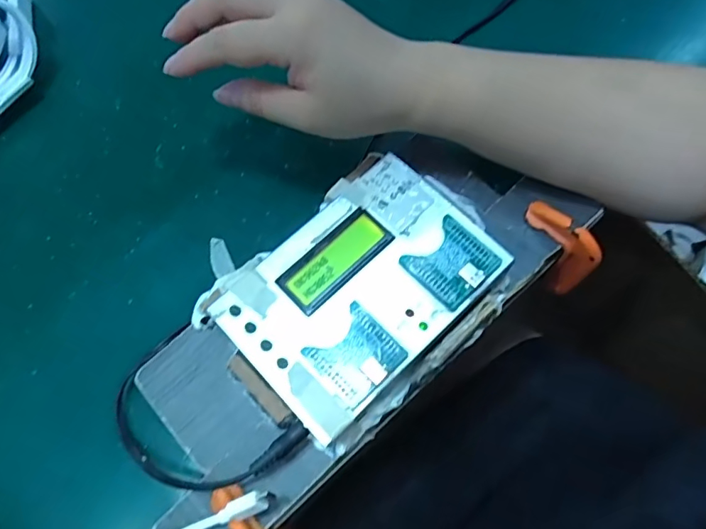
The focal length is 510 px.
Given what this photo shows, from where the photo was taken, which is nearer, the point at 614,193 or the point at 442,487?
the point at 614,193

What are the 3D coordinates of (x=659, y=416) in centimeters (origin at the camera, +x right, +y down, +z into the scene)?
(25.0, 12.4, 41.2)

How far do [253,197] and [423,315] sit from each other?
0.154 metres

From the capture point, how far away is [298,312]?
27.3 cm

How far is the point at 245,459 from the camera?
0.891ft

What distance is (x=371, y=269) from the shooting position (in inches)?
11.01

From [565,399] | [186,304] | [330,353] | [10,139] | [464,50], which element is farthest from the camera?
[565,399]

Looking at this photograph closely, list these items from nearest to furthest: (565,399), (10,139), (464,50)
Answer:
1. (464,50)
2. (10,139)
3. (565,399)

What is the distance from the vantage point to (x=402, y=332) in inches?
10.47

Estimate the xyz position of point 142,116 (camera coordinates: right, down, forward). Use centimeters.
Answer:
(-16.1, -11.3, 38.5)

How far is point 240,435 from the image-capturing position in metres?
0.278

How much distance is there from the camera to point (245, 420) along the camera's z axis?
0.281m

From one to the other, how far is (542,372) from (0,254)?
1.441ft

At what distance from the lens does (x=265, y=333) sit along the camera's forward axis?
0.270 m

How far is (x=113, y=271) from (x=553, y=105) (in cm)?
29.4

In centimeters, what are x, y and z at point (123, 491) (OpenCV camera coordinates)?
(-13.0, 12.9, 28.6)

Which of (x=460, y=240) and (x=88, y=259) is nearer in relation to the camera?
(x=460, y=240)

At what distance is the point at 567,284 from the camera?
33.8cm

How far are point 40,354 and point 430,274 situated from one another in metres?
0.250

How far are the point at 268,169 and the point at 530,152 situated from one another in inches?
6.96

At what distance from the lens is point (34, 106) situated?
15.79 inches

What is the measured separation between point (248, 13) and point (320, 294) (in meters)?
0.152
